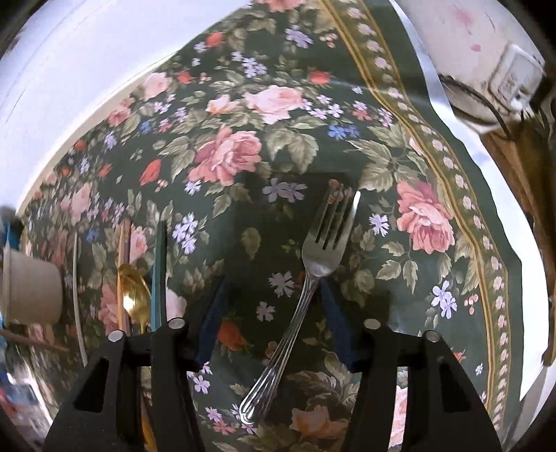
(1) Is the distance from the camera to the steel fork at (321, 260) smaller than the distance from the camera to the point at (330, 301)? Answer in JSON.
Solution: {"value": false}
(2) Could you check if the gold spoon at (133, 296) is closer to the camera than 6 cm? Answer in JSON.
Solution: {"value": false}
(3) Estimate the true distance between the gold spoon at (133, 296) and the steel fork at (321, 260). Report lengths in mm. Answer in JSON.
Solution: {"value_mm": 135}
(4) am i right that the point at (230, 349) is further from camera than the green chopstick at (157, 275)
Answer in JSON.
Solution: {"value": false}
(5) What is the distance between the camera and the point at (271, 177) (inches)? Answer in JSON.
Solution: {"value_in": 5.8}
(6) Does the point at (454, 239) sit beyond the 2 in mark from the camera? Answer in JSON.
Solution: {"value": true}
